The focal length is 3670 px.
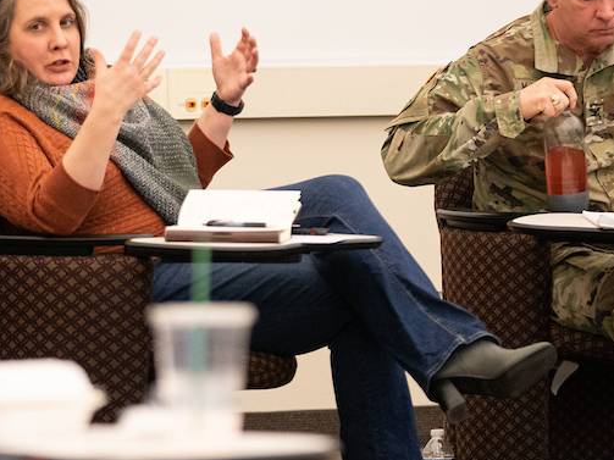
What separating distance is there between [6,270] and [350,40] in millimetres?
3370

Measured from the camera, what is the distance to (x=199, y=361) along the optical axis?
10.9ft

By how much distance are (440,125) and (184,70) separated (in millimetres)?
2120

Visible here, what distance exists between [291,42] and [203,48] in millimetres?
316

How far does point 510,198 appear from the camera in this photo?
8.36 meters

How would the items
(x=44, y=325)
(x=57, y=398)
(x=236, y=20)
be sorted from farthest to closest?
(x=236, y=20)
(x=44, y=325)
(x=57, y=398)

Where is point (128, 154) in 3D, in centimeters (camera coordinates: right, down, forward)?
(-38, -16, 772)

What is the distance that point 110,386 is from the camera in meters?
7.15

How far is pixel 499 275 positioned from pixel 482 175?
0.37 metres

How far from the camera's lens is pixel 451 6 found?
34.5 ft

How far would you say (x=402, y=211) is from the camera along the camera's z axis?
10588 mm

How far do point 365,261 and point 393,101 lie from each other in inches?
126

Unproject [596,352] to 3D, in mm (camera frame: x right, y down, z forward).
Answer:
(635, 268, 8069)

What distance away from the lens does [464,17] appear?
1054cm

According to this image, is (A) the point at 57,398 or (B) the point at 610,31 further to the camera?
(B) the point at 610,31

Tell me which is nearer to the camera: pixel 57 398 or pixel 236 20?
pixel 57 398

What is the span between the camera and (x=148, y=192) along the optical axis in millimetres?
7666

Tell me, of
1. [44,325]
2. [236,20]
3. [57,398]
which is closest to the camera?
[57,398]

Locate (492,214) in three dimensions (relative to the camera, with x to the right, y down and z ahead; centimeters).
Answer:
(41, -4, 811)

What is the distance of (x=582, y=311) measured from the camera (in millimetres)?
7961

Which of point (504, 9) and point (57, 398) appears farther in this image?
point (504, 9)

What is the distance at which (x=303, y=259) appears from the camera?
750 cm

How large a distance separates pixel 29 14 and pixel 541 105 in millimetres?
1111
